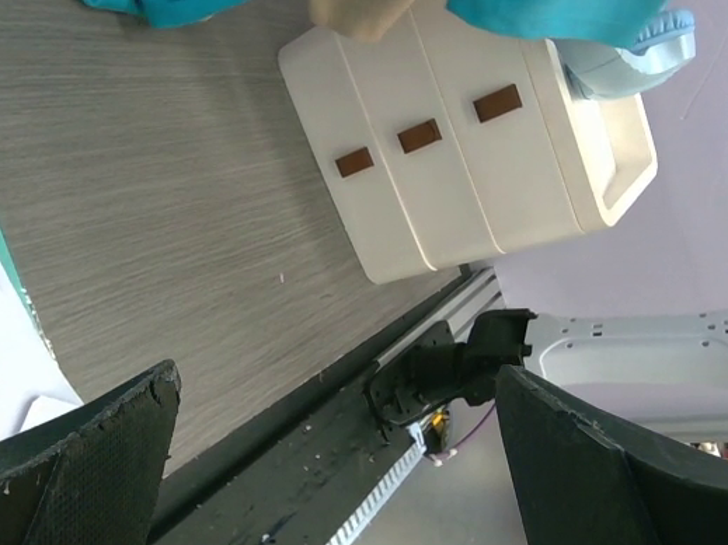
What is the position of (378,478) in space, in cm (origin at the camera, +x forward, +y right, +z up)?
(54.9, 1.4, -20.9)

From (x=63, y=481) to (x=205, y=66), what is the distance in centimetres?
46.5

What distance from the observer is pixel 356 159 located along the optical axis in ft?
1.820

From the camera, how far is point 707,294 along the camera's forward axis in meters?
0.743

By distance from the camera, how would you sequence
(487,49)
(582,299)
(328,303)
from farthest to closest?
1. (582,299)
2. (328,303)
3. (487,49)

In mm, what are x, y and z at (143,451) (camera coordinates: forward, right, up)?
(115, -47, -38)

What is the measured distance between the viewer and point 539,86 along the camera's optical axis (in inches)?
17.82

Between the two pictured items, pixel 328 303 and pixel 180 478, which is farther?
pixel 328 303

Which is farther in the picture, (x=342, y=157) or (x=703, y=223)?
(x=703, y=223)

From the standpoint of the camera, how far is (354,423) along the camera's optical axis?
0.539m

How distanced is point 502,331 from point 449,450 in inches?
7.52

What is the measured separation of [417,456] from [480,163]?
0.328m

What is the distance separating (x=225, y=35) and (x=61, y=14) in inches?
6.19

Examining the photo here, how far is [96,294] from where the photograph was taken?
36.1 cm

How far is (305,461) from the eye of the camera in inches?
18.79

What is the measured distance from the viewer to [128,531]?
0.105 meters

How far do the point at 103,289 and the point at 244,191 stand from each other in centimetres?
16.6

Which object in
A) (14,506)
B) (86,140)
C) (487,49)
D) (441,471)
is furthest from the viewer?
(441,471)

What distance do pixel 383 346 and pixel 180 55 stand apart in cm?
35.3

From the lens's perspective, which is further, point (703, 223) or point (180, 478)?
point (703, 223)

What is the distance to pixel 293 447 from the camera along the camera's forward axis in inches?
18.58

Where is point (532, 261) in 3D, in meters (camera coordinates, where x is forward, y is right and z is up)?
(0.855, 0.260, 0.017)

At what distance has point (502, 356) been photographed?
53.1cm
